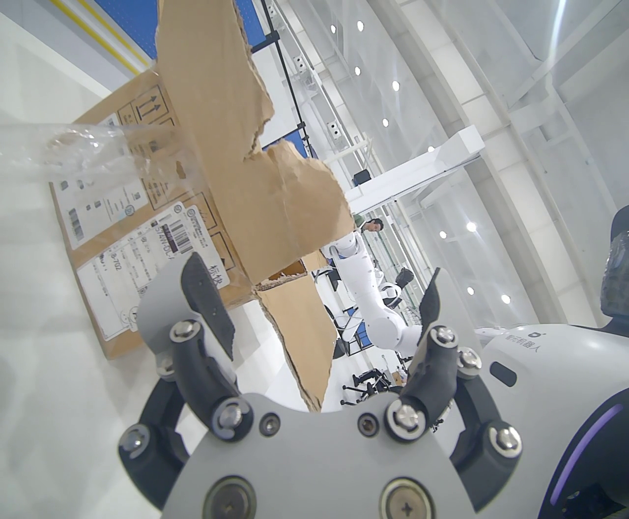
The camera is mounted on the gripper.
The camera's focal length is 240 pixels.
Along the depth axis, the spot at pixel (x=534, y=357) lies beyond the spot at pixel (x=168, y=388) by 0.241 meters.
The spot at pixel (x=259, y=212) has a depth from the camera of 0.171 meters.
The distance of the spot at pixel (x=547, y=478) from the spot at pixel (x=168, y=388) is about 0.433 meters.
The scene depth at the spot at pixel (x=431, y=166) is 4.682 meters.
A straight line from the spot at pixel (x=259, y=212) to the spot at pixel (x=145, y=453) would be 0.142 meters long.
The spot at pixel (x=419, y=23) has a depth from the camera of 4.042 meters.
The spot at pixel (x=145, y=453) sits 0.061 meters from the camera.
The camera is separated from the spot at pixel (x=547, y=478) by 0.244 meters.
